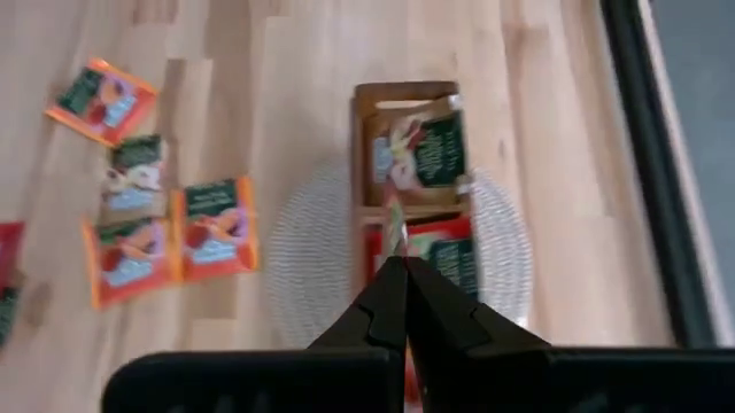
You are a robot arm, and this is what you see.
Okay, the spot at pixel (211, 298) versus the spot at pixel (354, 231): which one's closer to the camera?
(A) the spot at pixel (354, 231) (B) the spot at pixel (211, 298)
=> A
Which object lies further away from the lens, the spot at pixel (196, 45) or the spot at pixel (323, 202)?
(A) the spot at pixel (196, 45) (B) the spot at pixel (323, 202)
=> A
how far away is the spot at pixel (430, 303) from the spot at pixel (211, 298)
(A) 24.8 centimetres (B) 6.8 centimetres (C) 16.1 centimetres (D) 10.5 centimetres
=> A
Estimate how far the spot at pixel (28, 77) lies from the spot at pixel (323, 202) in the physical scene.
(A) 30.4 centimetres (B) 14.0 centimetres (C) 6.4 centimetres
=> A
